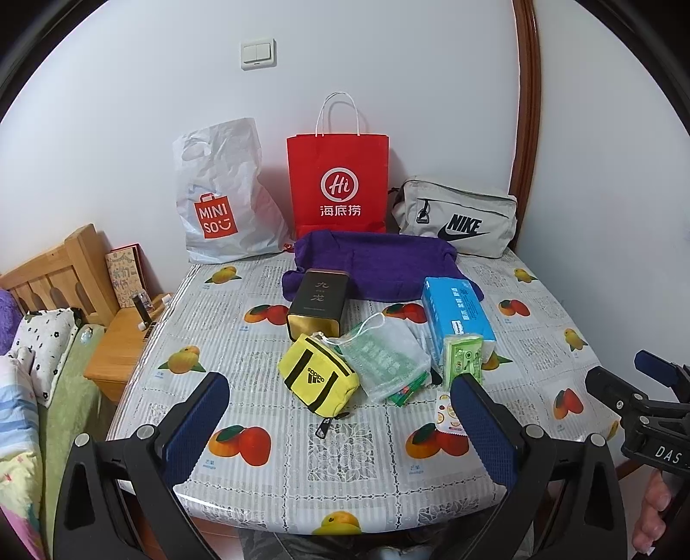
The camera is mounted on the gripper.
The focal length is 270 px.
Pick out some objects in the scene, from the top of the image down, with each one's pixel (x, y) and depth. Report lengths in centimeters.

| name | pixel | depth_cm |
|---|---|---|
| red paper bag | [339, 182] | 56.2 |
| white plastic bag | [226, 214] | 49.6 |
| white Nike bag | [482, 222] | 58.9 |
| purple towel | [390, 268] | 57.2 |
| blue box | [452, 306] | 39.0 |
| white plastic bag | [386, 356] | 33.3 |
| yellow zipper pouch | [320, 378] | 32.2 |

